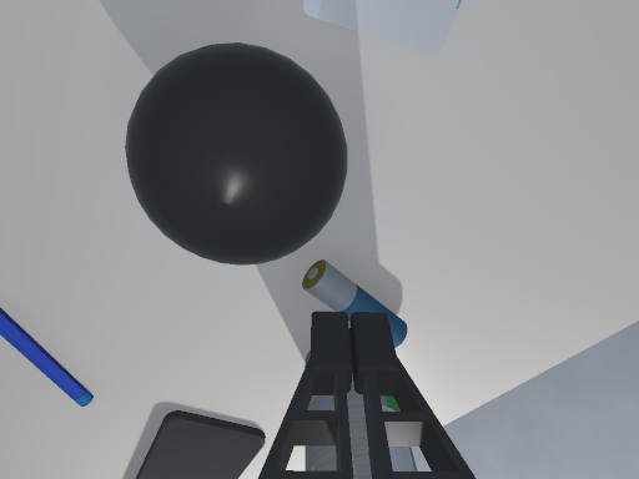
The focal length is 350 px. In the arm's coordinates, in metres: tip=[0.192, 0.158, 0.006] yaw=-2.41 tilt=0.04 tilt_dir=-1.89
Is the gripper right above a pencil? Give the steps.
Pencil: at (43, 359)
Spot straight below the gripper: (329, 195)
Offset right in the picture ~ -0.165 m
Offset up in the picture ~ -0.104 m
Picture right, in the arm's axes = (cos(yaw), sin(yaw)) = (cos(-2.41), sin(-2.41)) = (-0.744, -0.668)
Picture up, in the arm's axes = (-sin(yaw), cos(yaw)) = (0.668, -0.744)
Move = offset right * picture right + offset up * picture up = -0.165 * (-0.744, -0.668) + (-0.104) * (0.668, -0.744) = (0.053, 0.188) m
Goal = tip + move = (0.192, 0.158) + (0.053, 0.188) = (0.245, 0.346) m
Distance to move = sqrt(0.053**2 + 0.188**2) = 0.195 m
Lined up (within 0.02 m)? 0.195 >= 0.02, so no
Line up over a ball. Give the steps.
Ball: at (236, 154)
Spot straight below the gripper: (329, 195)
Offset right in the picture ~ -0.028 m
Offset up in the picture ~ 0.042 m
Picture right, in the arm's axes = (cos(yaw), sin(yaw)) = (cos(-2.41), sin(-2.41)) = (-0.744, -0.668)
Picture up, in the arm's axes = (-sin(yaw), cos(yaw)) = (0.668, -0.744)
Move = offset right * picture right + offset up * picture up = -0.028 * (-0.744, -0.668) + 0.042 * (0.668, -0.744) = (0.049, -0.013) m
Goal = tip + move = (0.192, 0.158) + (0.049, -0.013) = (0.241, 0.145) m
Distance to move = sqrt(0.049**2 + (-0.013)**2) = 0.051 m
Lined up already (within 0.02 m)? 0.051 >= 0.02, so no
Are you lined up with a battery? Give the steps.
Battery: at (347, 296)
Spot straight below the gripper: (329, 195)
Offset right in the picture ~ 0.010 m
Offset up in the picture ~ -0.047 m
Picture right, in the arm's axes = (cos(yaw), sin(yaw)) = (cos(-2.41), sin(-2.41)) = (-0.744, -0.668)
Picture up, in the arm's axes = (-sin(yaw), cos(yaw)) = (0.668, -0.744)
Move = offset right * picture right + offset up * picture up = 0.010 * (-0.744, -0.668) + (-0.047) * (0.668, -0.744) = (-0.039, 0.028) m
Goal = tip + move = (0.192, 0.158) + (-0.039, 0.028) = (0.153, 0.186) m
Distance to move = sqrt((-0.039)**2 + 0.028**2) = 0.048 m
Lined up (within 0.02 m)? 0.048 >= 0.02, so no
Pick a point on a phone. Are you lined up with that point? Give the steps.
Phone: at (200, 448)
Spot straight below the gripper: (329, 195)
Offset right in the picture ~ -0.088 m
Offset up in the picture ~ -0.204 m
Picture right, in the arm's axes = (cos(yaw), sin(yaw)) = (cos(-2.41), sin(-2.41)) = (-0.744, -0.668)
Picture up, in the arm's axes = (-sin(yaw), cos(yaw)) = (0.668, -0.744)
Move = offset right * picture right + offset up * picture up = -0.088 * (-0.744, -0.668) + (-0.204) * (0.668, -0.744) = (-0.071, 0.211) m
Goal = tip + move = (0.192, 0.158) + (-0.071, 0.211) = (0.121, 0.369) m
Distance to move = sqrt((-0.071)**2 + 0.211**2) = 0.223 m
Lined up (within 0.02 m)? 0.223 >= 0.02, so no
